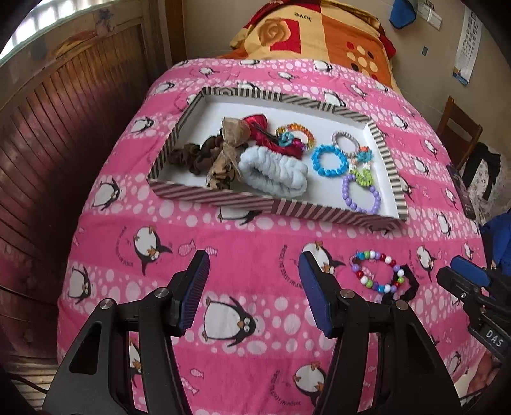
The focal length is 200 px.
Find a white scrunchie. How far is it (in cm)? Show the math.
Pixel: (270, 172)
Endpoints: (240, 160), (306, 185)
Size in pixels = sqrt((306 - 240)^2 + (185 - 160)^2) = 71 px
Physical size ≈ 7.9 cm
Depth = focal length * physical size / size in pixels = 200 * 7.9 / 71 = 22.3 cm
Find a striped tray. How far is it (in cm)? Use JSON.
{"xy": [165, 189], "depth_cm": 20.8}
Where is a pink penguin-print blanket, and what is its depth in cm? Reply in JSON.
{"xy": [254, 352], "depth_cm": 15.4}
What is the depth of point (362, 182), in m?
0.248
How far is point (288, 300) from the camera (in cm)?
18.1
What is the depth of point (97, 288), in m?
0.163
